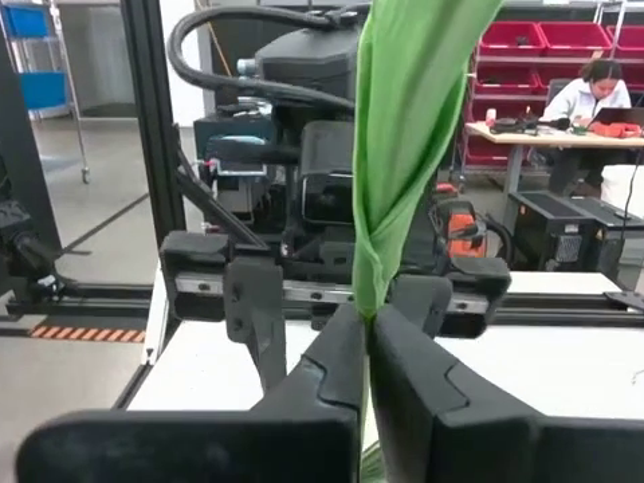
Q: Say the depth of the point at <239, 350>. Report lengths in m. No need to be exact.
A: 0.60 m
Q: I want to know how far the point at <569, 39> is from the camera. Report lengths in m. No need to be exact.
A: 3.78 m
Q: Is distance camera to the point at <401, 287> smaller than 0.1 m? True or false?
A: false
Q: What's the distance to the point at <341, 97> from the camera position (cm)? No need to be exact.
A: 23 cm
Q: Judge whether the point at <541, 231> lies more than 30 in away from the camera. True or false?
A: true
